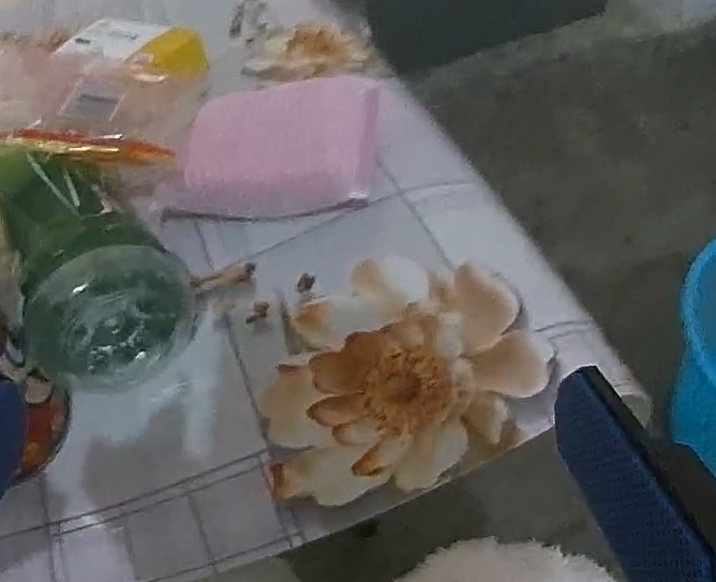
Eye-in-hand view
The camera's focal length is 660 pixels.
I want to know how far the spot at <25, 538> is from the camera. Answer in meters. Number only. 0.255
how far away is the spot at <286, 50> from the camera in this shot
Answer in meters. Number only. 0.470
Guess how far the spot at <203, 385> is from the lens. Answer in meters. Number only. 0.298
Please determine whether the spot at <474, 362> is closer to the camera than the spot at <506, 195>. True or false? true
Based on this photo, what's the distance between the spot at <286, 50> and the spot at <25, 538> in meters? Number only. 0.377
